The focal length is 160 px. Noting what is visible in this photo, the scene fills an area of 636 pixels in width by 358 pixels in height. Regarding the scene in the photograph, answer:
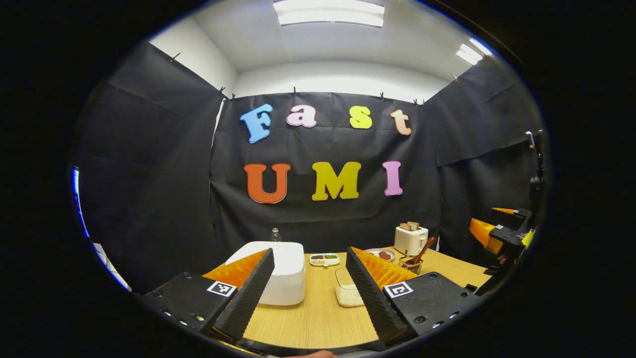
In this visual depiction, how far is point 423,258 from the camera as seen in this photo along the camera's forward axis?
0.55 meters

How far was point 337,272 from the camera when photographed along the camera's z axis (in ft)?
1.90

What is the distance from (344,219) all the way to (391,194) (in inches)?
15.25

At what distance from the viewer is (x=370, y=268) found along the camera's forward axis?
10.1 cm

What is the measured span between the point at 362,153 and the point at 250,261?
1038mm

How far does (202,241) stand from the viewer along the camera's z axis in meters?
0.75

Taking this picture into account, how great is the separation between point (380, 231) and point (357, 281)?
1.06 metres

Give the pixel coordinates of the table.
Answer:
(318, 318)

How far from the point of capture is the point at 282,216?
97.6 cm

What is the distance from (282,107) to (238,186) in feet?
2.33

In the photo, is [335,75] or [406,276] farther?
[335,75]

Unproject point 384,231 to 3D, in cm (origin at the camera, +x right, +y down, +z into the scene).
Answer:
(48.5, 41.3, 101.7)

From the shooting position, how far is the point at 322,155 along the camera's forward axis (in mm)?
1024

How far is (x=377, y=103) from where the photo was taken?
107.2cm

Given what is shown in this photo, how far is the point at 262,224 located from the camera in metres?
0.95

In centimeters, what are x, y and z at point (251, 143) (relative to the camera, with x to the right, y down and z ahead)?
(-45.4, -29.3, 100.4)

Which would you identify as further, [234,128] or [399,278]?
[234,128]

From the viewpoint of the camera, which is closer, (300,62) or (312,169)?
(312,169)
